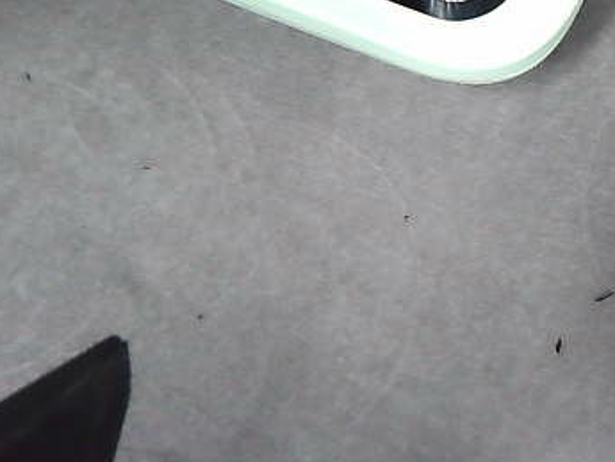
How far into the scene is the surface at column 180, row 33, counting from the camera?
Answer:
39 cm
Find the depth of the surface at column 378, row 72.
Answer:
37 cm
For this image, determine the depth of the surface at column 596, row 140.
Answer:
34 cm
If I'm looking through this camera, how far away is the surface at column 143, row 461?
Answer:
36 cm
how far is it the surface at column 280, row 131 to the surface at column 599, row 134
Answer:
14 cm
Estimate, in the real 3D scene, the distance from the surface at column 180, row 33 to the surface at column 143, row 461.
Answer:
20 cm
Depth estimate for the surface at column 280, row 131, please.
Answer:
37 cm
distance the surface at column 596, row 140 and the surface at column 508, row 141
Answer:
4 cm
